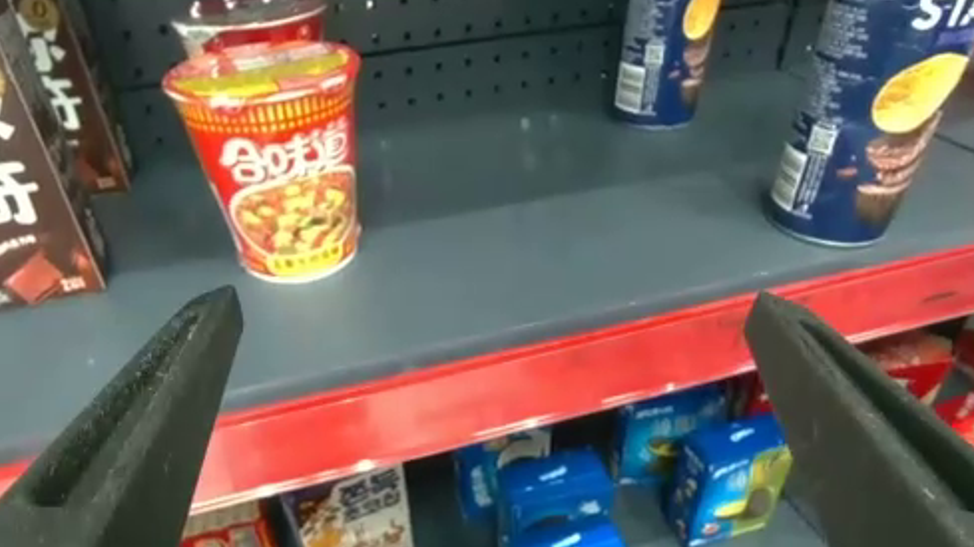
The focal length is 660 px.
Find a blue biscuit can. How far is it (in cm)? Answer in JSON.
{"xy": [656, 110], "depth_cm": 49.6}
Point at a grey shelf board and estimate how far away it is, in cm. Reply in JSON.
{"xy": [564, 223], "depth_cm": 40.1}
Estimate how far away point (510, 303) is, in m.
0.340
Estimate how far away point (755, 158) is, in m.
0.467
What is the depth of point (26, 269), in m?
0.336
